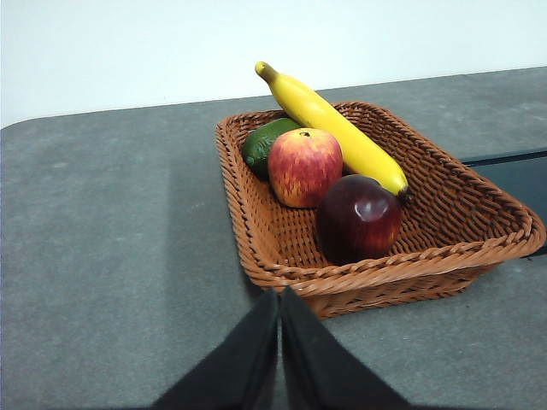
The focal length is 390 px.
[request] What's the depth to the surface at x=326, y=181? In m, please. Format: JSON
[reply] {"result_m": 0.341}
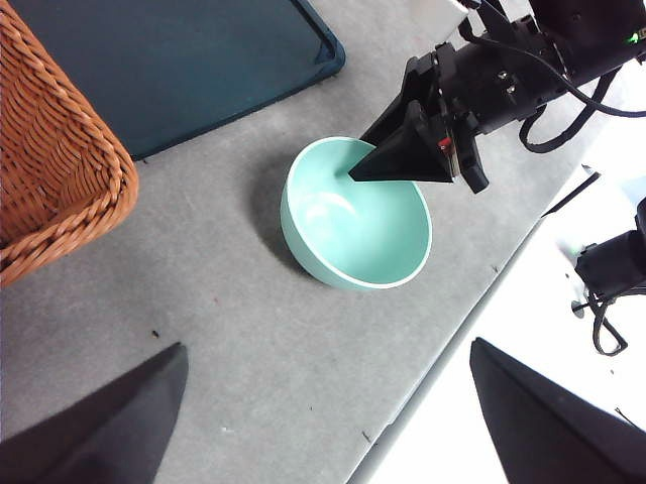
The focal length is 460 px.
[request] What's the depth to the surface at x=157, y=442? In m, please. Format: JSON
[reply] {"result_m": 0.105}
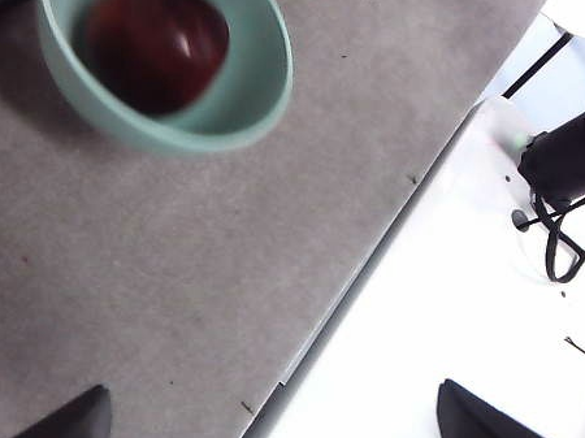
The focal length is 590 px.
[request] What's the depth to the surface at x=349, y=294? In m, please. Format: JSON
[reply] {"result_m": 0.390}
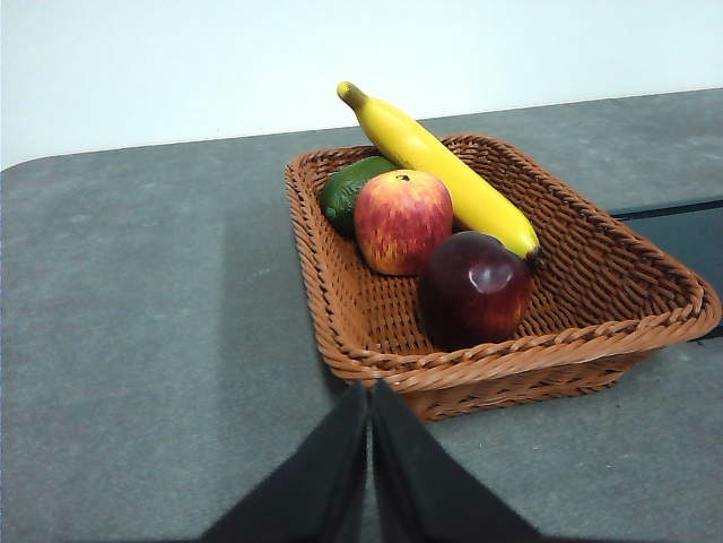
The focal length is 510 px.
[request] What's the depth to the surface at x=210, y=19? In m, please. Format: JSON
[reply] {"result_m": 0.612}
